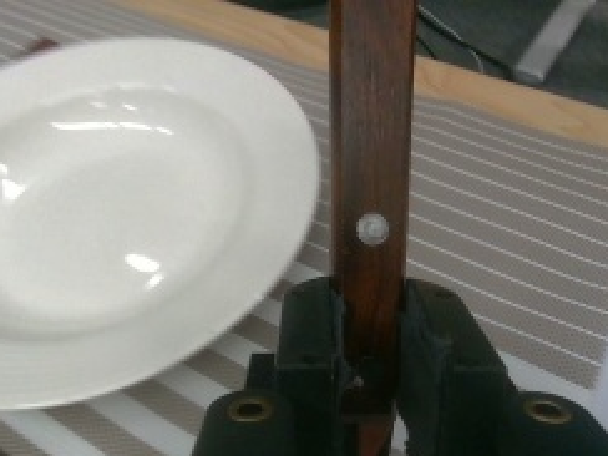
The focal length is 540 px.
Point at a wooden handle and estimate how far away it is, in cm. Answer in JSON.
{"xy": [370, 31], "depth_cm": 8.0}
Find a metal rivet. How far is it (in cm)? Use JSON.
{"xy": [375, 230], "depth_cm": 8.4}
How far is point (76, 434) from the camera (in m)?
0.213
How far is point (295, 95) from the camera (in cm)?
32.2
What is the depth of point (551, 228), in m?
0.254
